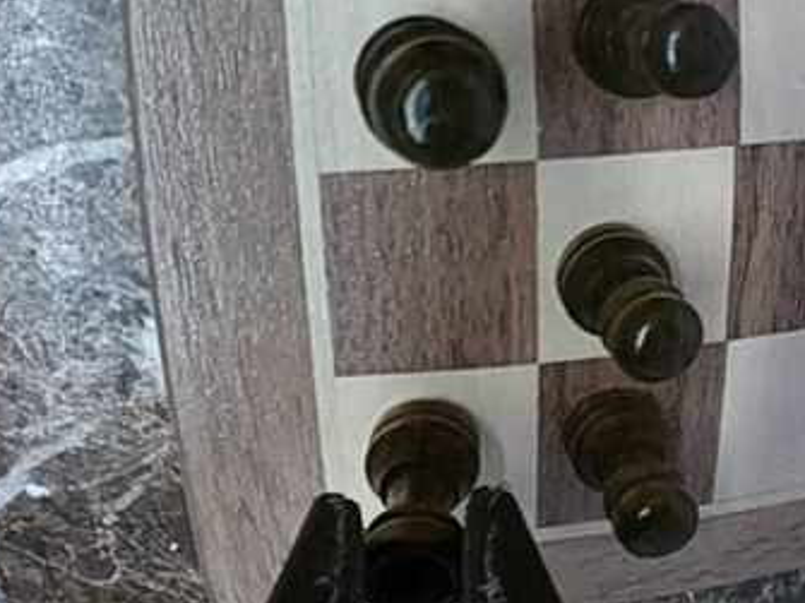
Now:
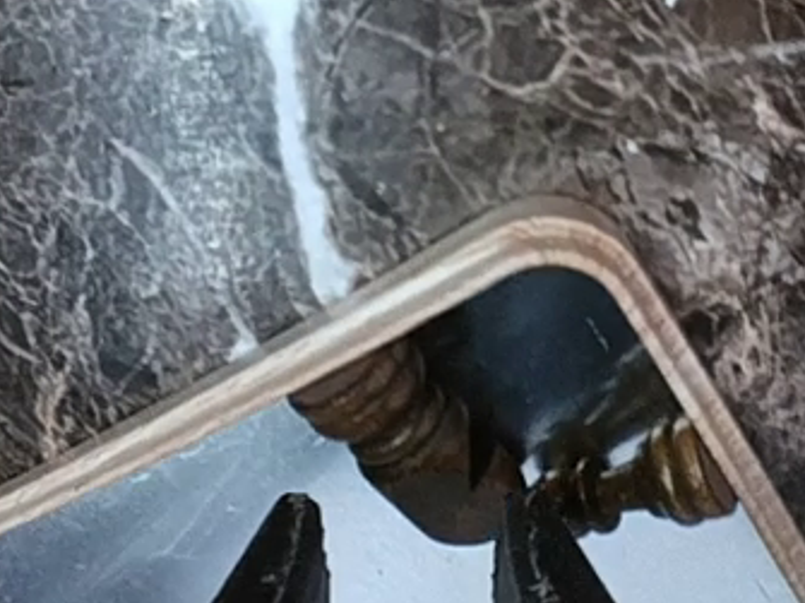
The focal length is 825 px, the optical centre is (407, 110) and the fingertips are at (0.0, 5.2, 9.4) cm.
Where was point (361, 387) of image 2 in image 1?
out of view
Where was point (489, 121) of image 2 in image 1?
[84, 595]
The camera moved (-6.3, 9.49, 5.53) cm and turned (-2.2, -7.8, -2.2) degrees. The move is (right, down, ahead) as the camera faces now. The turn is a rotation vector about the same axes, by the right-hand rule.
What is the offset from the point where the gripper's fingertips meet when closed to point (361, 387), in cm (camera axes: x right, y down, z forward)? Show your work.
Match in image 1: out of view, so can't triangulate
Estimated depth ≈ 9.5 cm
Right of the camera = (x - centre x) × depth / focal length = (361 - 407) × 9.5 / 825 = -0.5 cm
Down from the camera = (y - centre y) × depth / focal length = (387 - 110) × 9.5 / 825 = 3.2 cm
Offset = (right, down, depth) - fingertips = (-0.5, 3.2, 9.5) - (0.0, 5.2, 9.4) = (-0.5, -2.0, 0.1) cm
Between the fingers? maybe
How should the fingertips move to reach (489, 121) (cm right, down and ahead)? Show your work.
Match in image 1: (84, 595)
Lens distortion: too large to triangulate
Estimated depth ≈ 10.5 cm
Right of the camera = (x - centre x) × depth / focal length = (489 - 407) × 10.5 / 825 = 1.0 cm
Down from the camera = (y - centre y) × depth / focal length = (121 - 110) × 10.5 / 825 = 0.1 cm
Offset = (right, down, depth) - fingertips = (1.0, 0.1, 10.5) - (0.0, 5.2, 9.4) = (1.0, -5.1, 1.1) cm
Between the fingers? no
